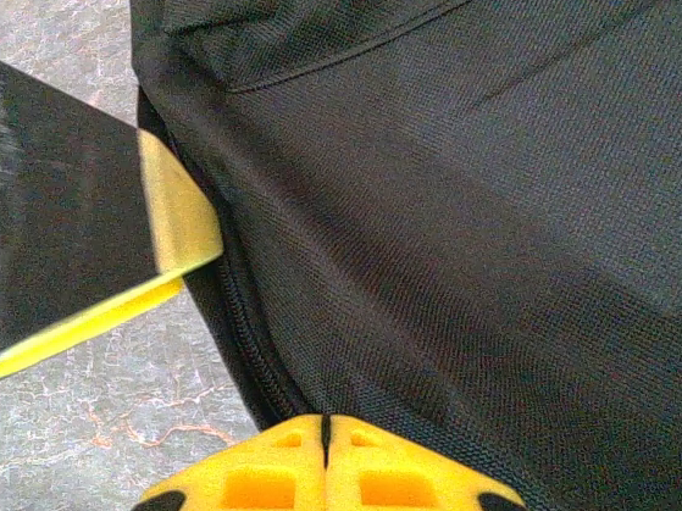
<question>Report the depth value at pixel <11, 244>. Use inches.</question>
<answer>approximately 3.4 inches</answer>
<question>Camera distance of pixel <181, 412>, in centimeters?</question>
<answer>approximately 25.0 centimeters</answer>
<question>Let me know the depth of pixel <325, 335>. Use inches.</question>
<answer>approximately 6.3 inches</answer>
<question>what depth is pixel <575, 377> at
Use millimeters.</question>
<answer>approximately 159 millimeters</answer>
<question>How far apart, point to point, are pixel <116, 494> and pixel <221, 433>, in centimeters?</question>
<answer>approximately 7.1 centimeters</answer>
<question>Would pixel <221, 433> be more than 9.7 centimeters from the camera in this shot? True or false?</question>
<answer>true</answer>
